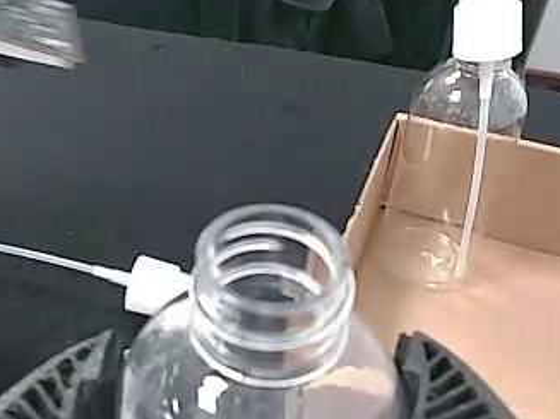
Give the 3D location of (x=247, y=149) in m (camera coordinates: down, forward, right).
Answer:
(-0.032, 0.412, -0.017)

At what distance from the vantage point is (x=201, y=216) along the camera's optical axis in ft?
1.214

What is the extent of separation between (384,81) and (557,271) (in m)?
0.162

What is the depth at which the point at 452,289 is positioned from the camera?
345 millimetres

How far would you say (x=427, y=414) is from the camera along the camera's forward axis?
0.348ft

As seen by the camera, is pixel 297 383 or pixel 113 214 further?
pixel 113 214

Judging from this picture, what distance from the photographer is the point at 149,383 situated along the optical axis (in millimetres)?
107

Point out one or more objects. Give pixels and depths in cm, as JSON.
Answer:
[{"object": "uncapped bottle", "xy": [257, 402], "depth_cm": 10.1}]

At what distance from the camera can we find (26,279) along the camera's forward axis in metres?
0.332

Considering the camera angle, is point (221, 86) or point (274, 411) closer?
point (274, 411)

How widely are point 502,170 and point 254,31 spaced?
51.0 cm

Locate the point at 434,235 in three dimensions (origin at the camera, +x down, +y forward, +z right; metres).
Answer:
(0.011, 0.337, 0.065)

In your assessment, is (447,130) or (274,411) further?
(447,130)

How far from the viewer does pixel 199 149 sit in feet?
1.343

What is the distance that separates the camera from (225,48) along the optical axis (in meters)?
0.490

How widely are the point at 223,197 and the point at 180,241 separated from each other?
0.123ft

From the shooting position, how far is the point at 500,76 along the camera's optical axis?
289 millimetres

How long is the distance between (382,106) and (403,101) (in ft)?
0.045
